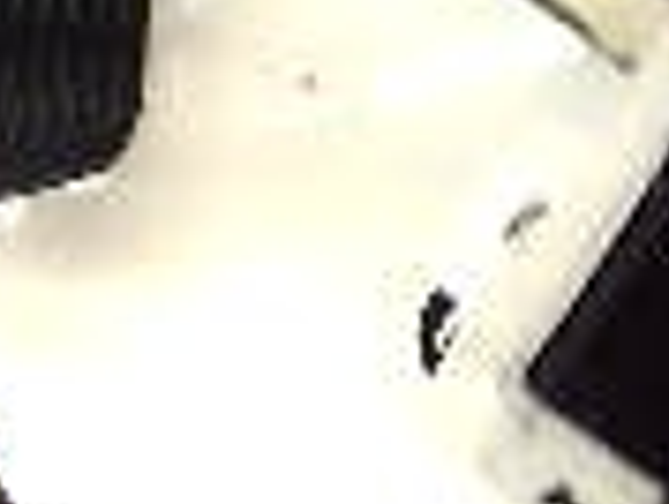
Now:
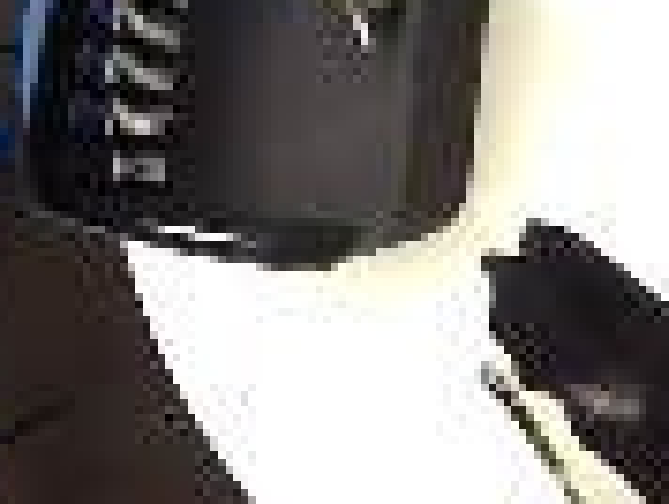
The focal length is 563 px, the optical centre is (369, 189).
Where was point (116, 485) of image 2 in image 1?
hidden
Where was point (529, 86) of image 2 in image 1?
out of view
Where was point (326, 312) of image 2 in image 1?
[32, 302]
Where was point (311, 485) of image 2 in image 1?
out of view
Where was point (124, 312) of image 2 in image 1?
hidden
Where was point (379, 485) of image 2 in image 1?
out of view
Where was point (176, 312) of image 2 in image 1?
out of view
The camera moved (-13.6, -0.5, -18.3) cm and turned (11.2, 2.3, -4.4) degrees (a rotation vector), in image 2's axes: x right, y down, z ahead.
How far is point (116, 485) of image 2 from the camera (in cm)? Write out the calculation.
Same point in image 1: hidden, so can't triangulate
Depth by eye ~ 160.6 cm
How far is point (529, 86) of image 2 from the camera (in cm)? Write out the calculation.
Same point in image 1: out of view, so can't triangulate
Depth by eye ~ 33.9 cm
